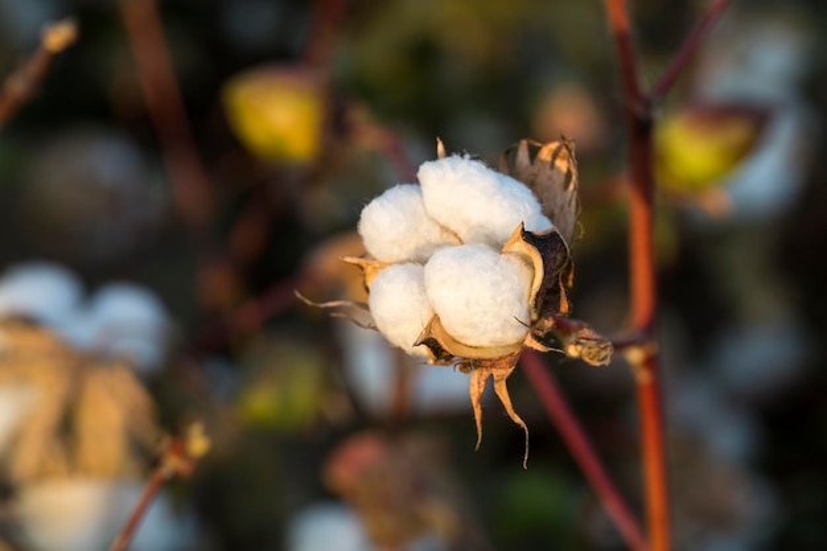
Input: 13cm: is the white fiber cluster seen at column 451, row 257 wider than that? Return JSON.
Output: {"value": false}
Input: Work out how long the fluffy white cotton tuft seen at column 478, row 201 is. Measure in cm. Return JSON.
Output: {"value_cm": 4.0}
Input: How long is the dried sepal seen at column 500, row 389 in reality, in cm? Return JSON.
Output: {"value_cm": 3.2}
